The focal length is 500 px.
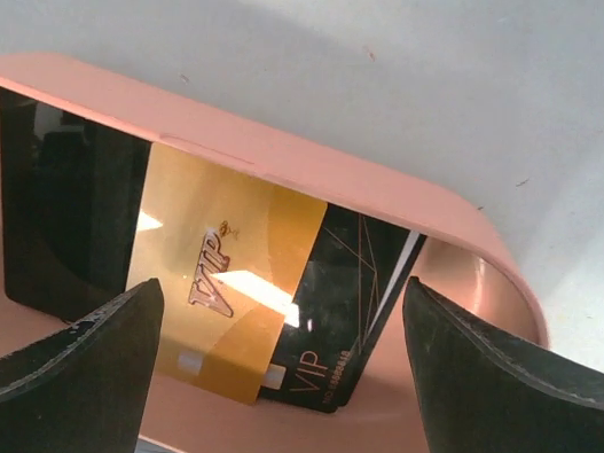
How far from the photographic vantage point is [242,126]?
14.0cm

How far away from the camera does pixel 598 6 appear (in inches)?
5.02

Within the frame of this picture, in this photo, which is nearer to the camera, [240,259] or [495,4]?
[495,4]

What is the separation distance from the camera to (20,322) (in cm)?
16.9

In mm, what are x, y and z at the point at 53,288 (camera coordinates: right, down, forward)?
(-86, 21, 168)

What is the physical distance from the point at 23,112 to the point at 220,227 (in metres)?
0.07

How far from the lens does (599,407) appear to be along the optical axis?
0.198 ft

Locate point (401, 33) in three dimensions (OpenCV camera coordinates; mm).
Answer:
(27, -53, 137)

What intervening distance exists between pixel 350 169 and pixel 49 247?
10.3 centimetres

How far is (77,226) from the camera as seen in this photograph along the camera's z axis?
15.5 centimetres

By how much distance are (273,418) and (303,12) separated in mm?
130

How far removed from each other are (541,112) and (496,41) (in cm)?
2.4

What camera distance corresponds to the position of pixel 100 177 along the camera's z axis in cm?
14.7

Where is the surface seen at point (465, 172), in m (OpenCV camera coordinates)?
(0.049, -0.016, 0.149)

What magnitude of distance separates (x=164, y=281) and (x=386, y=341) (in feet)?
0.25

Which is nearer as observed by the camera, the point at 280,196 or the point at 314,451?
the point at 280,196

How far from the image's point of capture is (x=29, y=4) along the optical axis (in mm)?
148

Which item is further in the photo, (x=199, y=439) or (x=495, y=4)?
(x=199, y=439)

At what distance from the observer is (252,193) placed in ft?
0.46

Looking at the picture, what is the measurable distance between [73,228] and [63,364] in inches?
3.23

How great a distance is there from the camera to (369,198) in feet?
0.38
